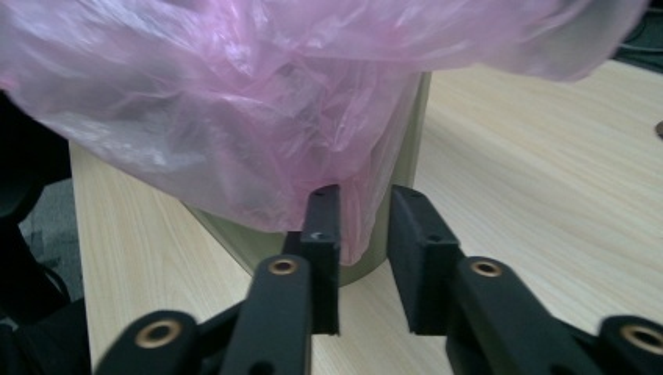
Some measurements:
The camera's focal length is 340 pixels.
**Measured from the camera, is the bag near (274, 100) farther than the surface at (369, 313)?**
No

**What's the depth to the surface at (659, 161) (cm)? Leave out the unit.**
29.4

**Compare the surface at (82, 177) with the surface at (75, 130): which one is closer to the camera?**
surface at (75, 130)

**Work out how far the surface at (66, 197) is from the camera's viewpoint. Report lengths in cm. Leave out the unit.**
145.6

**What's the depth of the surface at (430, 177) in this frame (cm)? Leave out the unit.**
32.1

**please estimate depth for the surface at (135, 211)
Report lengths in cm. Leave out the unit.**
34.8

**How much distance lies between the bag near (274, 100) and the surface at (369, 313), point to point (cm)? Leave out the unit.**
19.3

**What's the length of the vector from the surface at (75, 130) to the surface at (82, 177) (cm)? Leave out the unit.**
38.3

